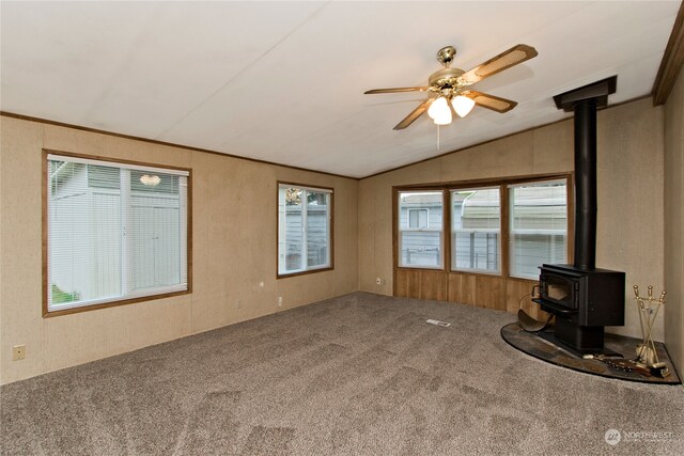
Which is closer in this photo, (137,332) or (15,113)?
(15,113)

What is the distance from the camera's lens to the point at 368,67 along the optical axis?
2.51 metres

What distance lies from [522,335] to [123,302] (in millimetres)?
4501

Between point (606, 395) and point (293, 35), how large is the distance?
3541 mm

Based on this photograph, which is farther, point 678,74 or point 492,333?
point 492,333

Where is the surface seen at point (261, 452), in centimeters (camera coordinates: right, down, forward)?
(-49, 136, 196)

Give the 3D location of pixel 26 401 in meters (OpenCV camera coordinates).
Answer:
(-2.42, 1.33, 2.49)

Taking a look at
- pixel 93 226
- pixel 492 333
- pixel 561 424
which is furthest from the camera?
pixel 492 333

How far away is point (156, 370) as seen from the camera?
302 centimetres

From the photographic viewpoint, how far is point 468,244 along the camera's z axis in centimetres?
553

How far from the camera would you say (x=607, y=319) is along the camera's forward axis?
3.28 m

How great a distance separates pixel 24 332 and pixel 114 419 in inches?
53.4

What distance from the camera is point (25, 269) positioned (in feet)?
9.24

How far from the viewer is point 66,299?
3104 millimetres

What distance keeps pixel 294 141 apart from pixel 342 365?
8.75 feet

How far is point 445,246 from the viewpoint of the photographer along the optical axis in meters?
5.69

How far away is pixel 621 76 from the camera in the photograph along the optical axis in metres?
3.21

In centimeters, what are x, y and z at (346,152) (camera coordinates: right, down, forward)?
(7, -111, 475)

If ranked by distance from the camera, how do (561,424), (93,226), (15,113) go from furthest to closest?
1. (93,226)
2. (15,113)
3. (561,424)

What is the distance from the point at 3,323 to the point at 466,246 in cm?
573

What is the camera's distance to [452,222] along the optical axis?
5.67 m

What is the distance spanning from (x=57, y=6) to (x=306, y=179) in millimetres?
4010

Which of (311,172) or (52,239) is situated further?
(311,172)
